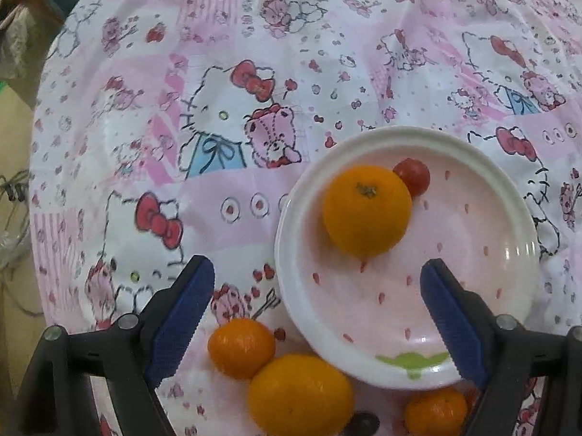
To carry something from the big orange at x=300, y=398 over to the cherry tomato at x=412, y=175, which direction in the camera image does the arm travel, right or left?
right
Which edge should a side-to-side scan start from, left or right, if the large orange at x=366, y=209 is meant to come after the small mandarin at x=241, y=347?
left
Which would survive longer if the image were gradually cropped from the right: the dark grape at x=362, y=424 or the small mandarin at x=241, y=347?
the small mandarin
